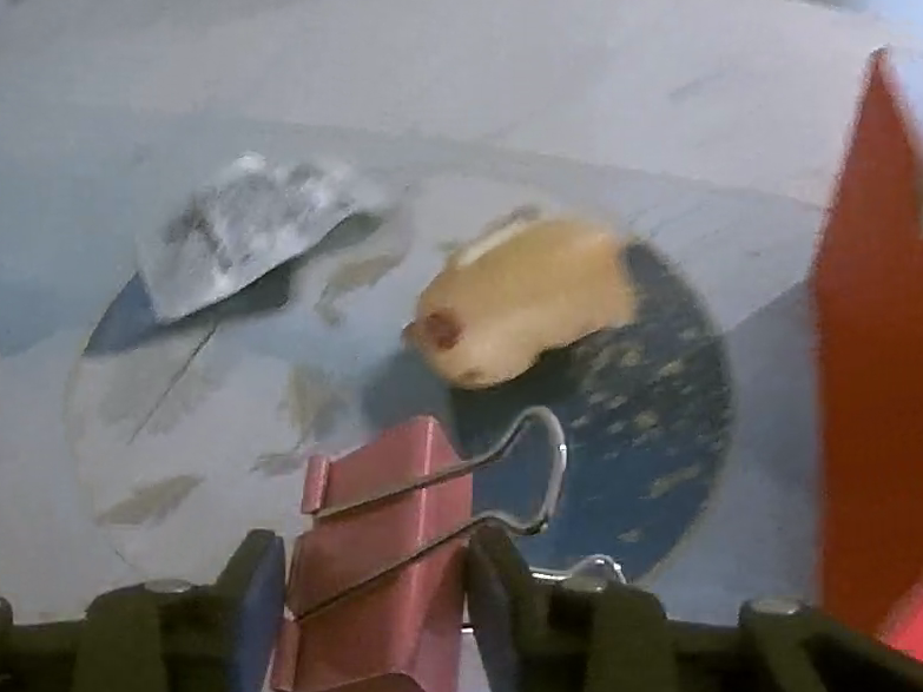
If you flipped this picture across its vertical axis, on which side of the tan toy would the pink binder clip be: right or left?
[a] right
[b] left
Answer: a
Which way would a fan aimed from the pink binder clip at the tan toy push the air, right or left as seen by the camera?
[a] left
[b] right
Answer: b
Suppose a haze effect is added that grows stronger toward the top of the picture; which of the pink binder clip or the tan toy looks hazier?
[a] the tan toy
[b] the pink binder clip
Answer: a
